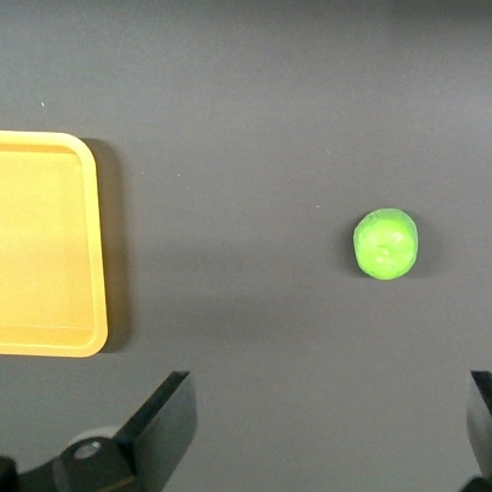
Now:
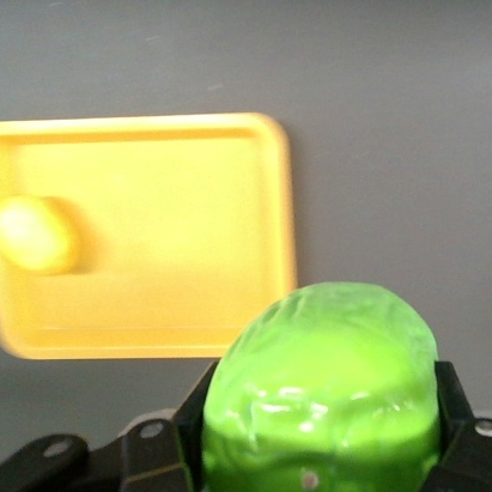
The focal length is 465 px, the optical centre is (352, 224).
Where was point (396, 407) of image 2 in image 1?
out of view
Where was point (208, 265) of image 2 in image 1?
[41, 267]
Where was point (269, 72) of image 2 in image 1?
[95, 93]
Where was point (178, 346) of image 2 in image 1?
[7, 341]
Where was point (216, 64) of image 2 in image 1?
[46, 82]
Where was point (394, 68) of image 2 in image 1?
[210, 96]
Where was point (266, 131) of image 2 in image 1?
[84, 149]
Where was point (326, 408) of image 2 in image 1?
out of view
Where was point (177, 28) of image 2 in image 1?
[9, 45]
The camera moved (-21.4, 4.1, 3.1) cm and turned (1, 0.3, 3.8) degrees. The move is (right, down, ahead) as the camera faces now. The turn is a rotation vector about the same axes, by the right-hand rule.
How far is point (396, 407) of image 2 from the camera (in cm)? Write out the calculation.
Match in image 1: out of view, so can't triangulate
Estimated depth ≈ 11.1 cm
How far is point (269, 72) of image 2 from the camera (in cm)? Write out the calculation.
Match in image 1: (95, 93)
Lens distortion: small
Without the rotation = (95, 93) rotated by (-1, -0.3, -3.8) degrees = (85, 119)
Parallax in x = 85 - 269 = -184 px
Pixels from centre = 85 - 352 = -267 px
Depth = (focal length · move right - pixels from centre · move ahead) / parallax = (465 · (-21.4) - (-267) · 3.1) / (-184) = (-9951 - (-827.7)) / (-184) = -9123.3 / (-184) = 49.6 cm
